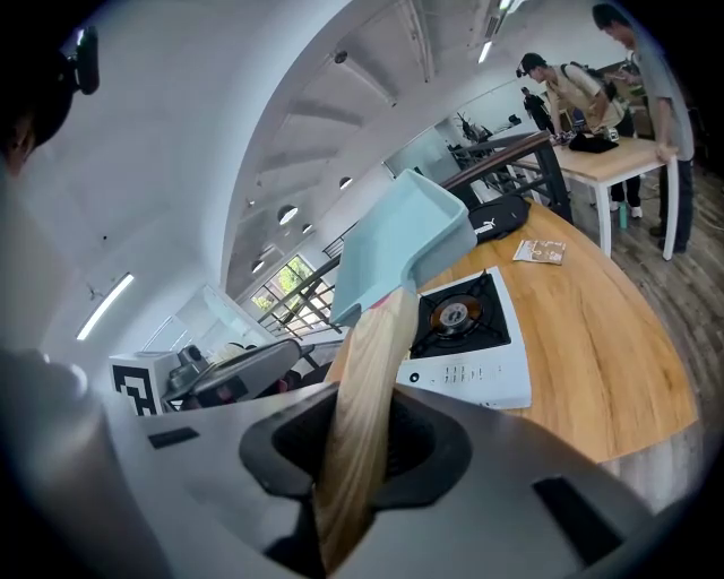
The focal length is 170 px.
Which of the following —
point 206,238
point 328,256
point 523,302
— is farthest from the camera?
point 328,256

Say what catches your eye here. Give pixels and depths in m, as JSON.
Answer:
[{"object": "handle", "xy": [368, 385], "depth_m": 0.082}, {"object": "stove", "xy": [464, 329], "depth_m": 0.327}, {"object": "pan", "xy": [396, 244], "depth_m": 0.197}]

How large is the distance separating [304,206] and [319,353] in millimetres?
4976

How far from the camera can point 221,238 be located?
182.1 centimetres

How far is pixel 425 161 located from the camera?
4.579m

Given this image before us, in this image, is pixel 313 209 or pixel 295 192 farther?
pixel 313 209

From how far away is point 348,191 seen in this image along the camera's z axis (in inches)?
224.67

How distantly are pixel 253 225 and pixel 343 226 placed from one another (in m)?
3.361

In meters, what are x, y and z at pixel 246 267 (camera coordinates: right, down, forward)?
(-3.819, -0.847, 4.934)

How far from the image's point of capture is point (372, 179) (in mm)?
5253

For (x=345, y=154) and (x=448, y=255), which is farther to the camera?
(x=345, y=154)

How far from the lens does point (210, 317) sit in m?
2.837

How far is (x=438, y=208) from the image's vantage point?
0.154 m

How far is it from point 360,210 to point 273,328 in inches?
195.12

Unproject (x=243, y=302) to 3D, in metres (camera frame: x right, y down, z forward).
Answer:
(-3.793, 0.291, 4.811)

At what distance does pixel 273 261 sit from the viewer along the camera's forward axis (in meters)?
5.463

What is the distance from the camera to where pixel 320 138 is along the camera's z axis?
11.430ft

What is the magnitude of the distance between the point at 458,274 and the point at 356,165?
6044mm
